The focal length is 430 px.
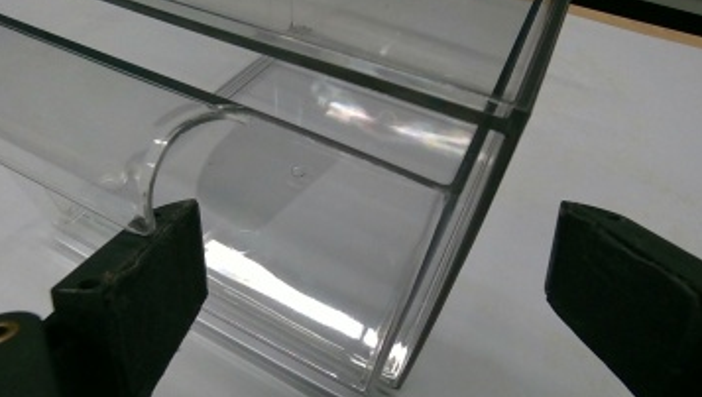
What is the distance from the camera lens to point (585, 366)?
0.15m

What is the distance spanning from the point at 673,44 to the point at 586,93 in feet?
0.40

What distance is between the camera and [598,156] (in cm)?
23.2

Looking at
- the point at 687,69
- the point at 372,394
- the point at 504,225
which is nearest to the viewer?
the point at 372,394

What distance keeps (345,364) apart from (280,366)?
22 millimetres

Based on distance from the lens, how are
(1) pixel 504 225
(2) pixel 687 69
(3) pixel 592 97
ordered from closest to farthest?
(1) pixel 504 225 < (3) pixel 592 97 < (2) pixel 687 69

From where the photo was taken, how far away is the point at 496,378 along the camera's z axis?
147 millimetres

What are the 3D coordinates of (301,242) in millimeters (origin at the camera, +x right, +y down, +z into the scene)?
(-20, 18, 177)

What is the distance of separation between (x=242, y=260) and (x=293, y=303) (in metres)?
0.03

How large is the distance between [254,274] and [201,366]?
3.9cm

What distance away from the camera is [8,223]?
6.86 inches

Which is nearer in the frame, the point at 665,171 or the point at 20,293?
the point at 20,293

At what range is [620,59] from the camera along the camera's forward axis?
1.006ft

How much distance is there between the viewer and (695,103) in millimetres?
276

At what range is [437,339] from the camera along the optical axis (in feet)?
0.51

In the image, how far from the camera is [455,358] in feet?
0.49

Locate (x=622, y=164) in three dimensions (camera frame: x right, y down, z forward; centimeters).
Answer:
(14.4, -1.8, 23.0)

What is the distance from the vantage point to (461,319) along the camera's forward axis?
16.1 cm

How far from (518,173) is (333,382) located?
0.456 ft

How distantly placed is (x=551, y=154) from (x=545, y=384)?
0.13m

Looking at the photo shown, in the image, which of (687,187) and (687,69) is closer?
(687,187)

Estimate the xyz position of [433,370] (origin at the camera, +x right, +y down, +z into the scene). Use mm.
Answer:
(29, 60, 147)

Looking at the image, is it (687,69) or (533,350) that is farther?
(687,69)
